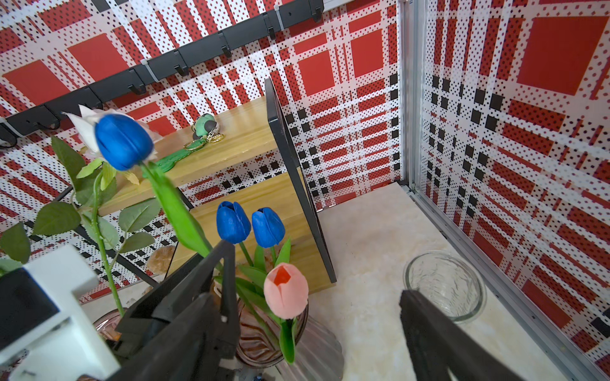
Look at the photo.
Along the approach direction, how far must the gripper still advance to reach the pink tulip at pixel (287, 289)? Give it in m. Leave out the unit. 0.042
Along the approach direction, how far must the gripper still advance to reach the green keychain at pixel (206, 127)? Give it in m. Leave out the unit. 0.261
Along the approach direction, how far must the gripper still advance to reach the blue bloom at pixel (270, 230)? Give it in m. Leave out the unit. 0.127
Give me the in-plane correction for aiming the gripper at the green keychain at pixel (206, 127). Give it in m. left 0.154, up 0.019
Am I to the right of the blue bloom at pixel (270, 230), meaning I should slide left? Yes.
